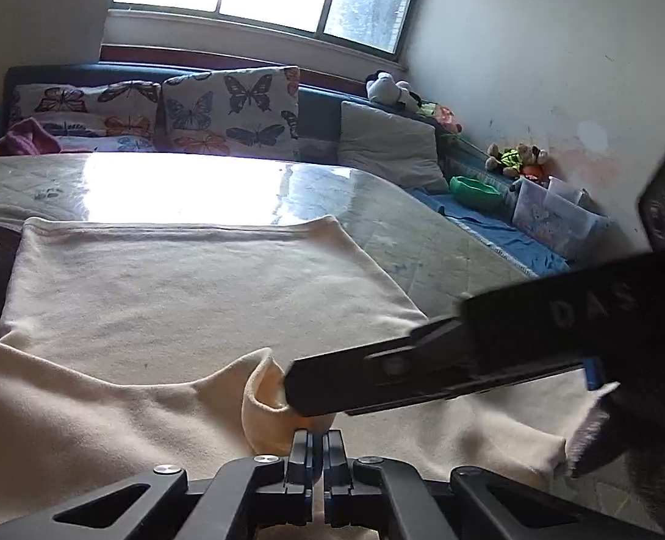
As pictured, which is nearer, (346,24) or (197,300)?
(197,300)

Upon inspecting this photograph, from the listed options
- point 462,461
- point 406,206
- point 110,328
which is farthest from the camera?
point 406,206

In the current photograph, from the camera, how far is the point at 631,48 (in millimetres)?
1669

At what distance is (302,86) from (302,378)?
2249 millimetres

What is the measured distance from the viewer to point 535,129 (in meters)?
2.228

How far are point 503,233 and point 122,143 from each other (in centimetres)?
158.5

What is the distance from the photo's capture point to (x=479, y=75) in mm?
2524

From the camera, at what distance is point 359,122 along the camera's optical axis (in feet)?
7.163

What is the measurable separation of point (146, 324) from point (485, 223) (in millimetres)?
1875

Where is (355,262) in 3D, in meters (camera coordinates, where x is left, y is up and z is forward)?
(-0.020, 0.007, 0.388)

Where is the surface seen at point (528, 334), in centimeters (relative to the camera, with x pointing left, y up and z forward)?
(-4.1, -1.2, 8.7)

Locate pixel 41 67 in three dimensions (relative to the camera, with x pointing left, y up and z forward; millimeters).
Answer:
(1158, 877, 1431)

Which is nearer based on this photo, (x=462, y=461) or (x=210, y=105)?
(x=462, y=461)

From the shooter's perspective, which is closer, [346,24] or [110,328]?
[110,328]

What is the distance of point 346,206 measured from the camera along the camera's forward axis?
55.4cm

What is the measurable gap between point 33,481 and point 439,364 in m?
0.143

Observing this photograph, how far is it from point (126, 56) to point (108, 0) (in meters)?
0.367

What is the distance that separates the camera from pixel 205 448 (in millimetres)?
161

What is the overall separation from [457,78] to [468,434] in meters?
2.891

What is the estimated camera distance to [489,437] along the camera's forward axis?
22.0 cm

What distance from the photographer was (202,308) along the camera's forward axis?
0.890 ft

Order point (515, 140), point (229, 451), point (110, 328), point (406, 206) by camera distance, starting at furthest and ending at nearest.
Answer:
point (515, 140) > point (406, 206) > point (110, 328) > point (229, 451)

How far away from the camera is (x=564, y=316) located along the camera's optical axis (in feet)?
0.276
